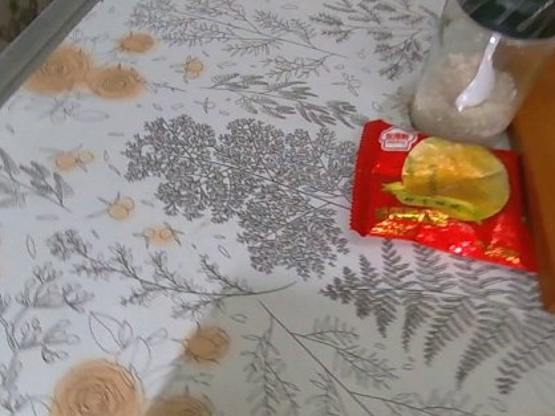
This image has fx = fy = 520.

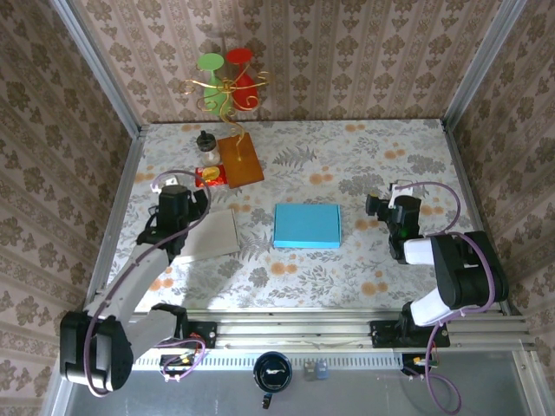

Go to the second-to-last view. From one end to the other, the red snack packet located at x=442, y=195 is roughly 96 mm.
